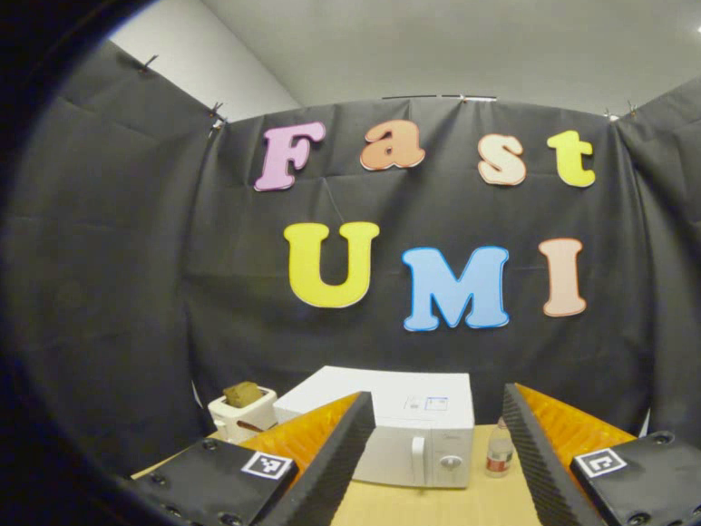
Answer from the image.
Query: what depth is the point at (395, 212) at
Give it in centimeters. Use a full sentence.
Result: The point at (395, 212) appears at a camera distance of 102.5 cm.
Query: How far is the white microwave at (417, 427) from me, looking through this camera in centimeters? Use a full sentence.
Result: The distance between the camera and the white microwave at (417, 427) comes out to 46.4 cm.
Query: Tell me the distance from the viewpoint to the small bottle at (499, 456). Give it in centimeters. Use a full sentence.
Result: In camera coordinates, the small bottle at (499, 456) has a depth of 44.0 cm.
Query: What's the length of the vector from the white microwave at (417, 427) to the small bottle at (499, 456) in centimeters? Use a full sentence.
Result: distance from the white microwave at (417, 427) to the small bottle at (499, 456) is roughly 22.5 cm
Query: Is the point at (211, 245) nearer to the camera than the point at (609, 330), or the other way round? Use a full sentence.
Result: Between the point at (211, 245) and the point at (609, 330), the nearer to the camera turns out to be the point at (609, 330).
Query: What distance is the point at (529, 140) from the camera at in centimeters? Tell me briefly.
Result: The depth at the point at (529, 140) is 95.0 cm.
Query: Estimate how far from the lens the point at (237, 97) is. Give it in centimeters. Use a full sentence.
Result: Along the camera's viewing axis, the point at (237, 97) is 224.2 cm out.
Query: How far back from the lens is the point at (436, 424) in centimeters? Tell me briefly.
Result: The depth of the point at (436, 424) is 46.3 cm.
